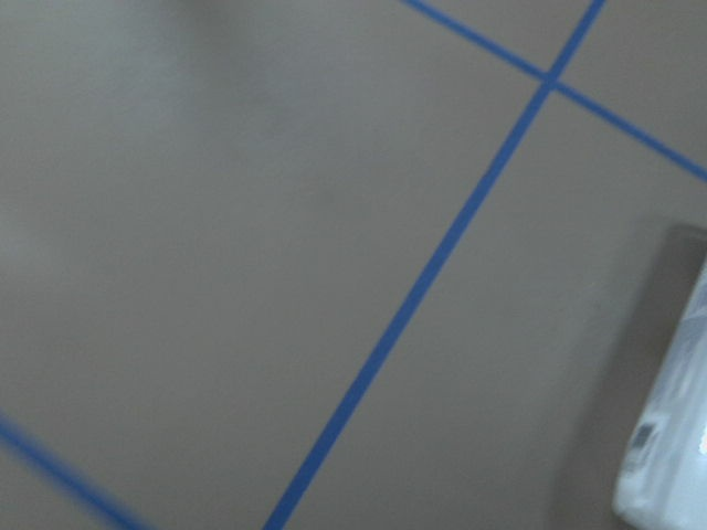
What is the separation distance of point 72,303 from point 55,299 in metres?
0.01

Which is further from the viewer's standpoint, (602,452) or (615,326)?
(615,326)

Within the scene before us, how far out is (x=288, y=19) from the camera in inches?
15.35

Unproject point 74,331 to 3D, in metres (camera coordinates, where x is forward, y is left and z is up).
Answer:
(0.312, 0.170, -0.039)

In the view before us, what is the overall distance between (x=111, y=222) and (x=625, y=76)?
40.2cm

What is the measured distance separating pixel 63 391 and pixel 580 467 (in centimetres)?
31.8

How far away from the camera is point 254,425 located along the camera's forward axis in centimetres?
30.8

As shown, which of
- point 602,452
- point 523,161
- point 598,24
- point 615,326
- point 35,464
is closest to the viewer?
point 35,464

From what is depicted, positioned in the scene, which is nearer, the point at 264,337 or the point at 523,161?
the point at 264,337

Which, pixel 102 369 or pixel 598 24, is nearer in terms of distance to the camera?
pixel 102 369

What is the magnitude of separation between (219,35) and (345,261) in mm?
196

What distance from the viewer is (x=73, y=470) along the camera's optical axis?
29.0cm

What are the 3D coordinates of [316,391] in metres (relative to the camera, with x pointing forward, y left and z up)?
(0.317, 0.023, -0.077)

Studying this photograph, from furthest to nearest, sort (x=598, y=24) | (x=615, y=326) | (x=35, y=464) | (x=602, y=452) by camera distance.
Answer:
1. (x=598, y=24)
2. (x=615, y=326)
3. (x=602, y=452)
4. (x=35, y=464)

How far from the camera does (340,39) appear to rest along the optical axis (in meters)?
0.39

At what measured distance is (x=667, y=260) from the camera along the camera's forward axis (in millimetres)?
368

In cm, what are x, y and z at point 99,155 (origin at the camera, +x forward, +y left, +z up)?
(34.5, 17.0, 7.5)

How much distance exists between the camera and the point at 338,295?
13.20 inches

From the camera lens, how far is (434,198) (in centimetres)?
36.2

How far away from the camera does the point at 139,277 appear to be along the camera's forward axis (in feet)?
1.07

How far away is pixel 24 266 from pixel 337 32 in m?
0.27

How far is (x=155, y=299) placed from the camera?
0.32m

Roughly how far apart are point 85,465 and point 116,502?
1.10 inches
